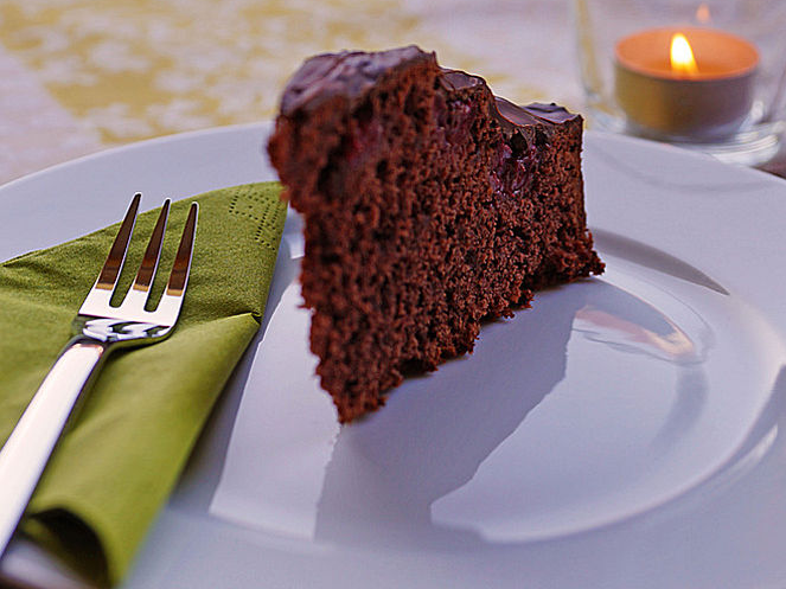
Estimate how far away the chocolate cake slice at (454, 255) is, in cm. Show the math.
Endpoints: (308, 59), (383, 404)
Physical size ≈ 7.7 cm
Size in the image = √((383 − 308)² + (404 − 59)²) = 353 px
Focal length ≈ 1940 px
Depth = focal length × physical size / size in the image = 1940 × 7.7 / 353 = 42.3 cm
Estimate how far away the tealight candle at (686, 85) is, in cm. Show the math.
Endpoints: (613, 82), (756, 82)
Physical size ≈ 3.9 cm
Size in the image = 756 − 613 = 143 px
Depth = focal length × physical size / size in the image = 1940 × 3.9 / 143 = 52.9 cm
